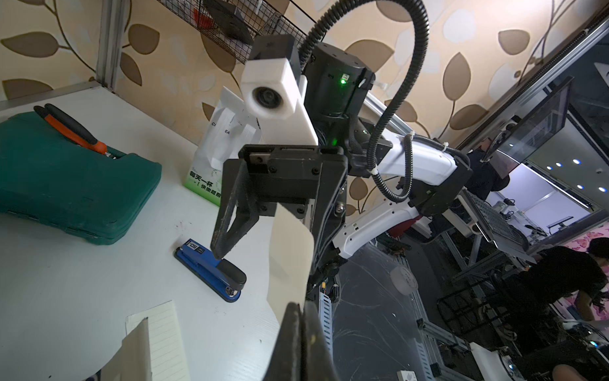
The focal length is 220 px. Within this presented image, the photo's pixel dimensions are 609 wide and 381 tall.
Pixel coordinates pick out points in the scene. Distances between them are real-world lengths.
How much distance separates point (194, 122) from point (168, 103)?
94 millimetres

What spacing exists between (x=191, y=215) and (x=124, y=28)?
54.5 cm

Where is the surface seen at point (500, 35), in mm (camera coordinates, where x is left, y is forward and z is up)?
(-485, 549, 361)

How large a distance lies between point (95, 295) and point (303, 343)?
1.430 feet

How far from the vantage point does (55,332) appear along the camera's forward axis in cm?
29.6

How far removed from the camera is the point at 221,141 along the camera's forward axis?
511 millimetres

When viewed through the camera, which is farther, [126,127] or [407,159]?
[126,127]

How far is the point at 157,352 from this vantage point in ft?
1.125

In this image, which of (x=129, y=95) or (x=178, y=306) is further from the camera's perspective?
(x=129, y=95)

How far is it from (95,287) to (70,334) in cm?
6.2

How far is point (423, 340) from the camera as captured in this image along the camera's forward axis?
0.726 m

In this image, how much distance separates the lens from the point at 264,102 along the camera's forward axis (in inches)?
6.62

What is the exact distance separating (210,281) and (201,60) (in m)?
0.579

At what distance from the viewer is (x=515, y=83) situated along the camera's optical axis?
60.0cm

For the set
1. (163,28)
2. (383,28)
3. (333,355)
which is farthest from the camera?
(163,28)

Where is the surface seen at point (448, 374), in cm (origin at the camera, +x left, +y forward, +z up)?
(-43.5, 67.4, -52.0)

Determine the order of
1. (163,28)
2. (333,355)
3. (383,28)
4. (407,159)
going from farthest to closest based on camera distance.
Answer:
(163,28) > (383,28) > (333,355) > (407,159)

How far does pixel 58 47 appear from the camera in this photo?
0.510 meters

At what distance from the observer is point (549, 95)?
0.563m

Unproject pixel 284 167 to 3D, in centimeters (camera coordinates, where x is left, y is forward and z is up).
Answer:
(2.0, 21.3, 2.1)

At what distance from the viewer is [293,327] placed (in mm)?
77

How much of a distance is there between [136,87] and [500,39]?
1.037 meters

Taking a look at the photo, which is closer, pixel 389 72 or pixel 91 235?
pixel 91 235
